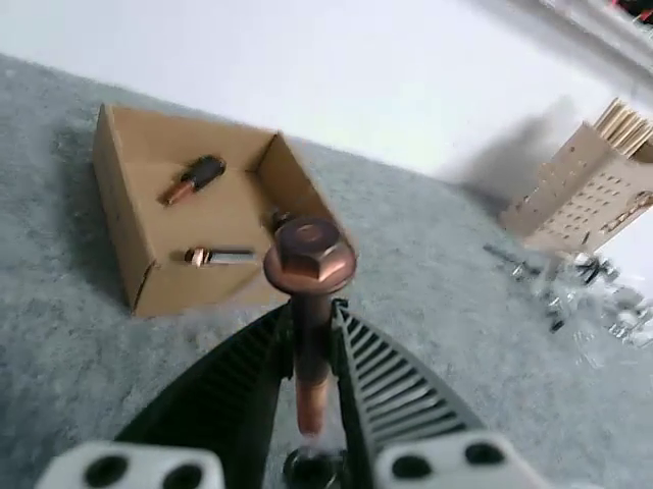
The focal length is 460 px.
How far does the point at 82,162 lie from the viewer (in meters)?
0.343

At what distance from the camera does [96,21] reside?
391mm

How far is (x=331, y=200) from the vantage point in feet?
1.531

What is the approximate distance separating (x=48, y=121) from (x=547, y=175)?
1.823 ft

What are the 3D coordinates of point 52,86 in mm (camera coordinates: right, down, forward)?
(-233, -134, 391)

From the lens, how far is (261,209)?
398 millimetres

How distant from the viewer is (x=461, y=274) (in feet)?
1.573

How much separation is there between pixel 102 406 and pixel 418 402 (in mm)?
200

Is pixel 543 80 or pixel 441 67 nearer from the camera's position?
pixel 441 67

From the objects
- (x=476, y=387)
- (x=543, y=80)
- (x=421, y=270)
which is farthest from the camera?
(x=543, y=80)

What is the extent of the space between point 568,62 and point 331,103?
0.961 ft

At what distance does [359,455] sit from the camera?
3.10 inches

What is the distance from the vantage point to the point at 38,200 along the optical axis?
29.9 cm

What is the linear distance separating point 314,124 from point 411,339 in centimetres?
27.0

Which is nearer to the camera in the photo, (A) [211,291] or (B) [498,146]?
(A) [211,291]

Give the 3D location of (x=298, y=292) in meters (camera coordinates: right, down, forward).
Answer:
(-0.006, 0.011, 0.100)

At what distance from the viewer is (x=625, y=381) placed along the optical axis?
0.477 m

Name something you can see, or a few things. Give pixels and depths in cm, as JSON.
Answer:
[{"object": "pale wooden rack", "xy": [586, 184], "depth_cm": 55.2}]
